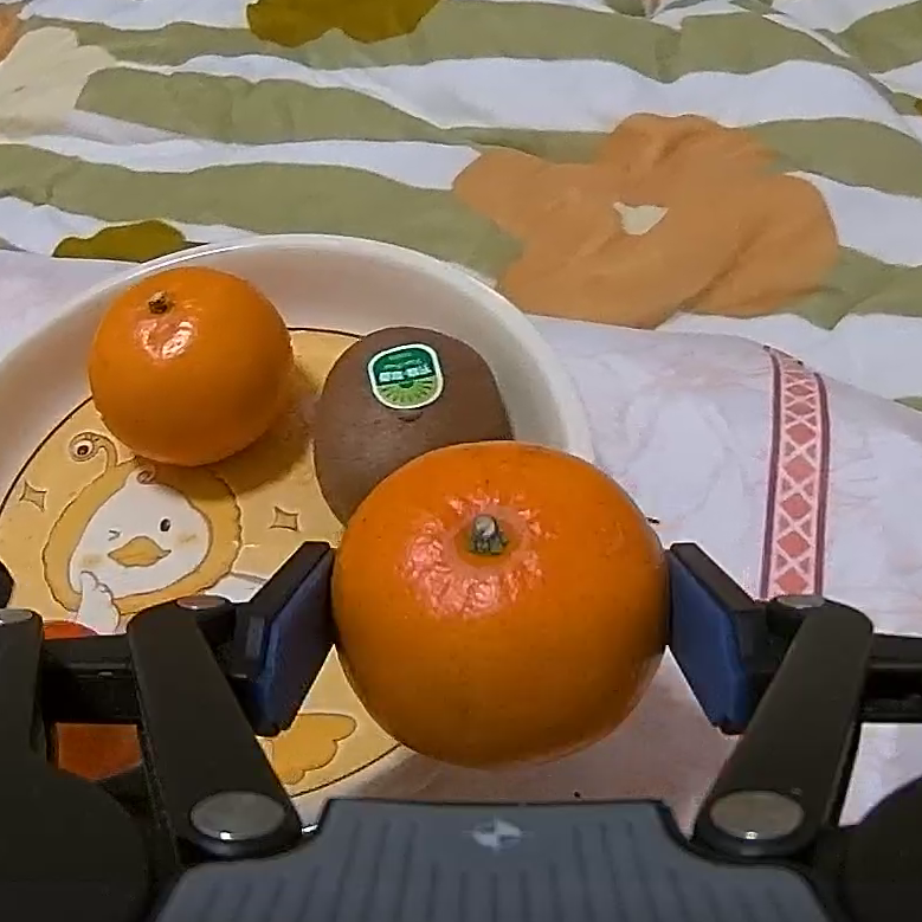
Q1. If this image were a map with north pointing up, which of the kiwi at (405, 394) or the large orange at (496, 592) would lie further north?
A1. the kiwi

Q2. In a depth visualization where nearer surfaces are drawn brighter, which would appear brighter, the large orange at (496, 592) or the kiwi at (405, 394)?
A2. the large orange

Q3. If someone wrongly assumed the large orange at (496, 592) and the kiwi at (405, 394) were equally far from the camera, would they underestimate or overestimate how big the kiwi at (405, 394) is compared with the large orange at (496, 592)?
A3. underestimate

